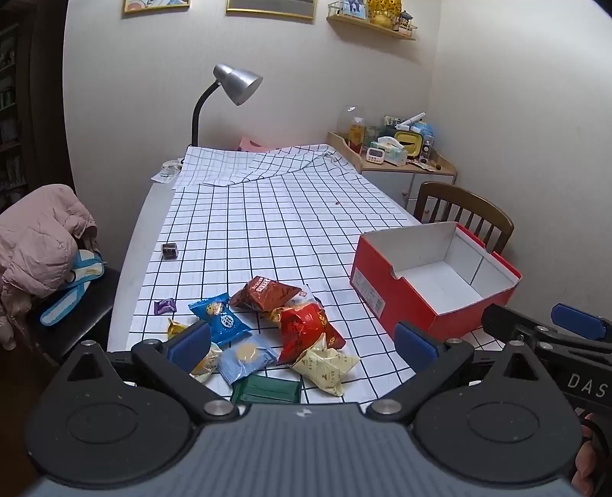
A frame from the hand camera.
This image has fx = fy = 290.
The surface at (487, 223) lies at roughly 104.9 centimeters from the camera.
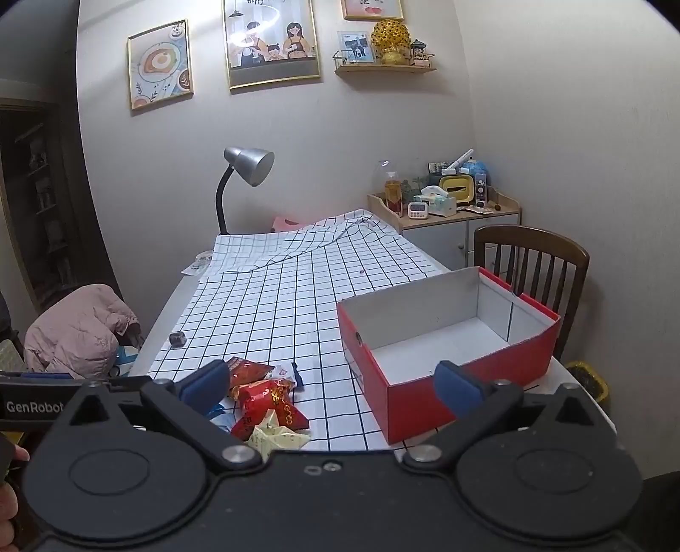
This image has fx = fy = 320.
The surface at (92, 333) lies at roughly 89.0 centimeters from the camera.
